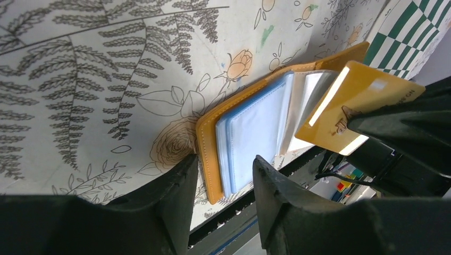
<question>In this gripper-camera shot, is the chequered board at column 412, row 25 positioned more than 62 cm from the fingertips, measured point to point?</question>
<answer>No.</answer>
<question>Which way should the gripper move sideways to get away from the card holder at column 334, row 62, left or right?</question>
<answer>Left.</answer>
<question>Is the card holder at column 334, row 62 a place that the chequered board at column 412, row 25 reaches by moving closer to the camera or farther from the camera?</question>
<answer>Closer.</answer>
